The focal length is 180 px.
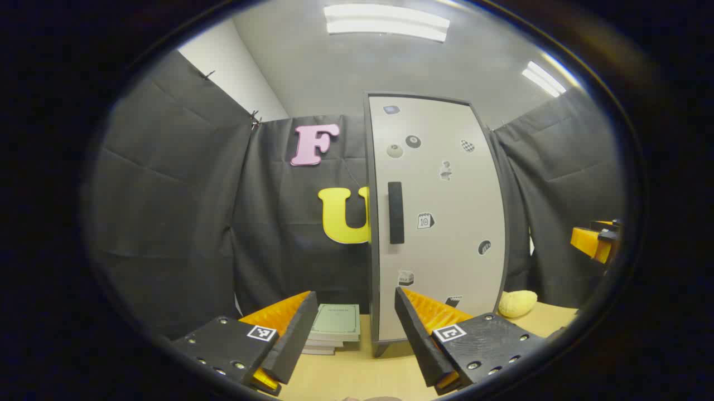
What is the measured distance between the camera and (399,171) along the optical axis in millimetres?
430

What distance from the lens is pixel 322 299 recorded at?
0.848 metres

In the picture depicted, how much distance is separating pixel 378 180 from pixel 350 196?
1.750ft

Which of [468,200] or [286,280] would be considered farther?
[286,280]

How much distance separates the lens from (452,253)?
0.382m

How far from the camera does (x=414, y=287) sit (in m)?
0.374

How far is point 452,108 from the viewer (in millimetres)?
462

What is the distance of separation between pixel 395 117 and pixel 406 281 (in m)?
0.509

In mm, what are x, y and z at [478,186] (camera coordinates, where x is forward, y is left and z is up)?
(409, -340, 51)

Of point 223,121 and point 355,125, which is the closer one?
point 223,121

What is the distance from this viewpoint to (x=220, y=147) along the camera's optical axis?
749mm

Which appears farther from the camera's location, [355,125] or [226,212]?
[355,125]

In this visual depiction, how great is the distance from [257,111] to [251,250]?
46.53 inches

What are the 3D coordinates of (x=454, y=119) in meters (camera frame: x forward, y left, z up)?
(0.453, -0.317, 0.306)

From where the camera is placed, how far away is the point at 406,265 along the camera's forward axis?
386 millimetres

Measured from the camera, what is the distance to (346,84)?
187.1 cm

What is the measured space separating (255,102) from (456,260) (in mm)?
2233
